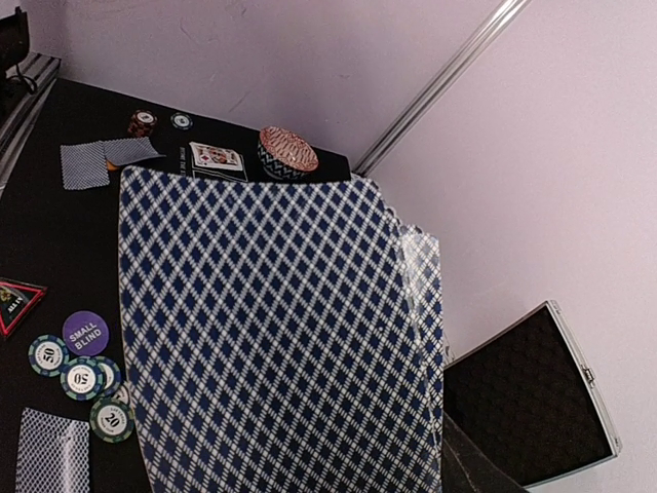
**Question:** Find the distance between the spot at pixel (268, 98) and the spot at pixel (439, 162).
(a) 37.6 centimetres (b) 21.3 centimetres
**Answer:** a

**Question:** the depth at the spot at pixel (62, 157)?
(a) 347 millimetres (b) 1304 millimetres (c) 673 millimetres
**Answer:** a

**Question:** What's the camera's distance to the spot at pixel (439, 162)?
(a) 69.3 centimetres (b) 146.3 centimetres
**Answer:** a

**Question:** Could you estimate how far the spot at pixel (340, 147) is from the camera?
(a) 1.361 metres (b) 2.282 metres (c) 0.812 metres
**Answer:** c

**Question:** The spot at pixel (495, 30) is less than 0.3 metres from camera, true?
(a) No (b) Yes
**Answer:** a

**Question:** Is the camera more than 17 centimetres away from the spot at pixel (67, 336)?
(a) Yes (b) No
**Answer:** a

